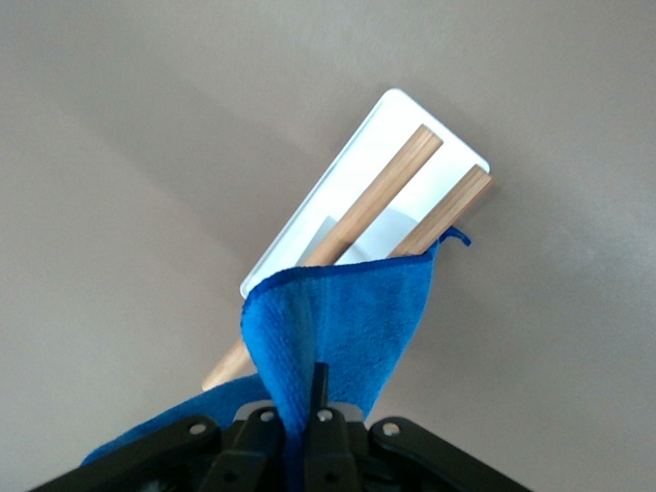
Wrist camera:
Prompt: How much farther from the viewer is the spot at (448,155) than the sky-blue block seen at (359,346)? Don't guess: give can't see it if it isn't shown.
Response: can't see it

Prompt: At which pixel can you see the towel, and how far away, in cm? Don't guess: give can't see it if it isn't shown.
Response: (338,318), 17.0 centimetres

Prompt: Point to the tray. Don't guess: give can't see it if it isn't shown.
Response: (379,132)

